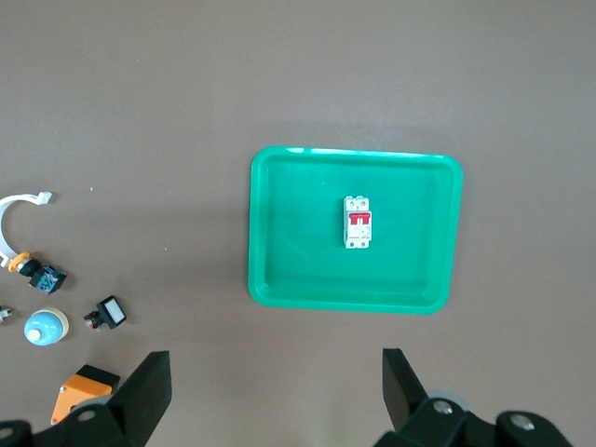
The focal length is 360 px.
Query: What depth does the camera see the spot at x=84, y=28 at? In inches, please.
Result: Close to 21.9 in.
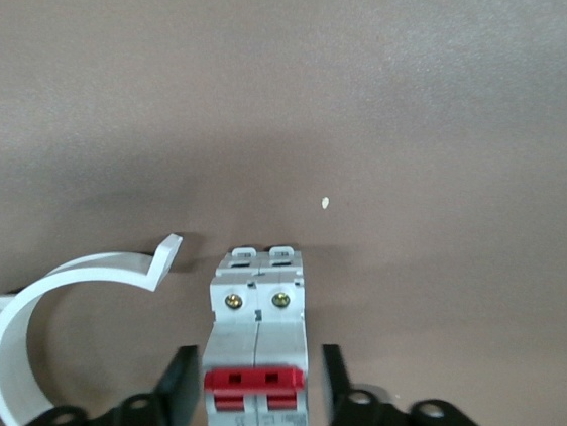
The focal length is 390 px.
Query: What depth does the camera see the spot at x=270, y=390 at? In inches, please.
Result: Close to 4.8 in.
